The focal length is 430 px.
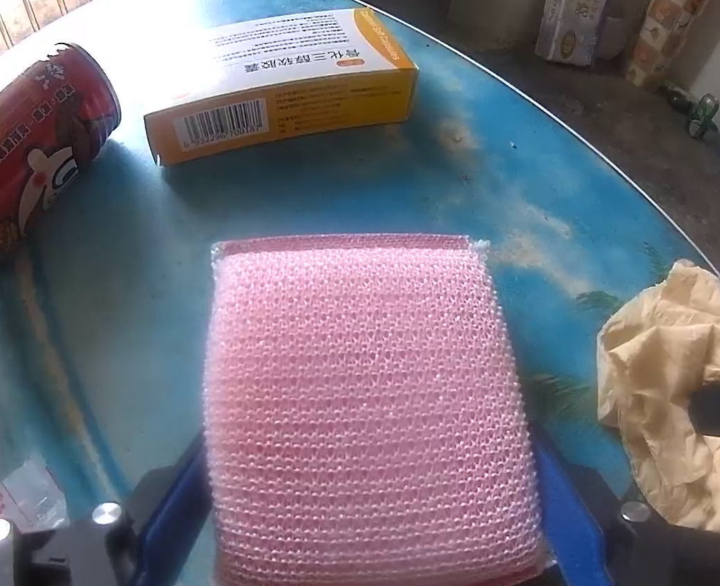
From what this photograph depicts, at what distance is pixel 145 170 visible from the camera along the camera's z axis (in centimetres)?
17.3

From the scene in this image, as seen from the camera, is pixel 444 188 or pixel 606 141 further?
pixel 606 141

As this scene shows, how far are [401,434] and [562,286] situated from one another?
0.324 feet

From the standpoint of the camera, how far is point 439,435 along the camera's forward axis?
9.0cm

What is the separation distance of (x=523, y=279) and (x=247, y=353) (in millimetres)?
105

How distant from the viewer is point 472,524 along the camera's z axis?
0.08 m

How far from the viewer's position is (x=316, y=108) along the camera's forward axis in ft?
0.55

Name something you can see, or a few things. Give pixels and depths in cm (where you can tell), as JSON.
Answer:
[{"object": "pink mesh scouring sponge", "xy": [370, 417]}, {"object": "blue table", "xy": [543, 210], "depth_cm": 16.9}, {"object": "orange-and-white box", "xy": [287, 85], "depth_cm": 15.4}, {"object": "red can", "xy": [18, 148]}]

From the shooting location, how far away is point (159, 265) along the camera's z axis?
0.15 m

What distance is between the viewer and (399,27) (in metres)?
0.24

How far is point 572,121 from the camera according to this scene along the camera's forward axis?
959 millimetres

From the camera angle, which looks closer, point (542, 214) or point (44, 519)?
point (44, 519)

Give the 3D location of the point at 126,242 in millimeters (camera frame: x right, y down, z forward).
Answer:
(-95, -21, 153)

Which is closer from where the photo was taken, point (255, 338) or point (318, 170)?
point (255, 338)

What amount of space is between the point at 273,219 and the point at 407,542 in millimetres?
123

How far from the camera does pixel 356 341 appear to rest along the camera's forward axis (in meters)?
0.10

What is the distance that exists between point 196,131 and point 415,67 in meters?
0.10

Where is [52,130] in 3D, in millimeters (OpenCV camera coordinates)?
(-121, -66, 126)
